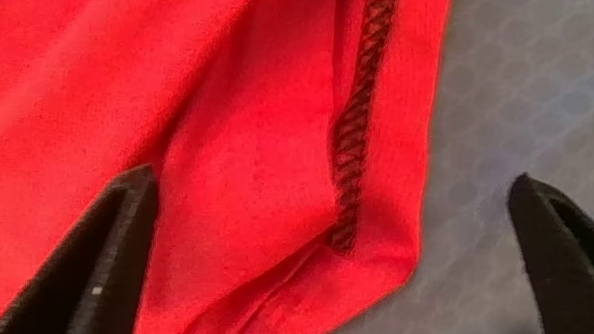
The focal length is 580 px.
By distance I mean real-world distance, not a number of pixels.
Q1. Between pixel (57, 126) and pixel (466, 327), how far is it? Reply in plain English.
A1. The segment joining pixel (466, 327) and pixel (57, 126) has a length of 10.4 centimeters.

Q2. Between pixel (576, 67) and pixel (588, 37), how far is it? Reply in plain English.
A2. The segment joining pixel (588, 37) and pixel (576, 67) has a length of 0.7 centimeters.

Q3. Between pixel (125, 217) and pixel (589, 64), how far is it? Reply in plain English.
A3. The segment joining pixel (589, 64) and pixel (125, 217) has a length of 10.7 centimeters.

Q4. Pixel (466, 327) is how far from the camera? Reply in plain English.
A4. The estimated depth of pixel (466, 327) from the camera is 13.9 centimeters.

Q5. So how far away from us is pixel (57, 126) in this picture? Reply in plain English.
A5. The depth of pixel (57, 126) is 11.7 centimeters.

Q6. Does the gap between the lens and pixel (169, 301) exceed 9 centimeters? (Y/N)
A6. Y

